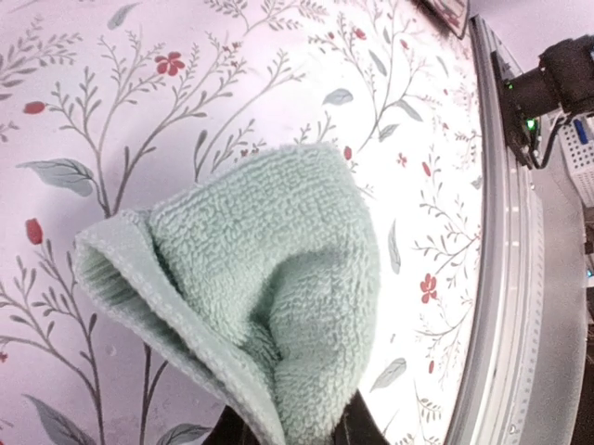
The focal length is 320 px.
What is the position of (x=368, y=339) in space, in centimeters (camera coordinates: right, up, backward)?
(1.8, -2.9, -7.0)

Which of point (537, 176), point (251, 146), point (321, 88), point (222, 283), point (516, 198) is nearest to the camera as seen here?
point (222, 283)

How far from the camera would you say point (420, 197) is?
0.622 feet

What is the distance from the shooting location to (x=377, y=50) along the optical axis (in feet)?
0.672

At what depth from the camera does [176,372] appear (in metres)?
0.100

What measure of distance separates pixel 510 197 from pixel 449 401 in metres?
0.211

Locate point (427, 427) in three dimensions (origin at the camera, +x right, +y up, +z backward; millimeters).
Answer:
(83, -131, -156)

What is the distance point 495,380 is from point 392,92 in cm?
24.4

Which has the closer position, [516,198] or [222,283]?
[222,283]

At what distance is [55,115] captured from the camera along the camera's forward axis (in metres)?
0.094

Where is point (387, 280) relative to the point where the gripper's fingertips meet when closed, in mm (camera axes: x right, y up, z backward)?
(49, 19, -66)

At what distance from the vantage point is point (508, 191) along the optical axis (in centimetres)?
27.2

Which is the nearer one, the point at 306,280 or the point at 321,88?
the point at 306,280

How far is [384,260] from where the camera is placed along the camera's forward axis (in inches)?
6.36

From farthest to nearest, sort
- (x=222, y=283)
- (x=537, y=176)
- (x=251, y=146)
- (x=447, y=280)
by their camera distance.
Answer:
(x=537, y=176) → (x=447, y=280) → (x=251, y=146) → (x=222, y=283)

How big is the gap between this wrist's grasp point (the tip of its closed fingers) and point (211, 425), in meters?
0.044

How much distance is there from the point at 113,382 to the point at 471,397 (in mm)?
231

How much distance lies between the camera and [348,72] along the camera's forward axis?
181 millimetres

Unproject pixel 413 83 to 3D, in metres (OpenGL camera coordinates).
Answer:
(0.092, 0.104, -0.219)

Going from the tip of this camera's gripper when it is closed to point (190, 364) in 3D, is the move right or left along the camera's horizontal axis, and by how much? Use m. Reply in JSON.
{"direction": "left", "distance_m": 0.024}

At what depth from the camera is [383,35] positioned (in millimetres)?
216

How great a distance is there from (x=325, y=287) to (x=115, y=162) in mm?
89

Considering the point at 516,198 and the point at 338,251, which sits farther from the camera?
the point at 516,198

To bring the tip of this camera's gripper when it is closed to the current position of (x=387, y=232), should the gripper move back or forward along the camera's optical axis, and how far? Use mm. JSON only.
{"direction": "forward", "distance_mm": 74}

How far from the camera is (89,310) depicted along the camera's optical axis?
90 mm

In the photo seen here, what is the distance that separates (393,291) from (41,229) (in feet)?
0.538

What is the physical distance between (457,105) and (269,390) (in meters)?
0.281
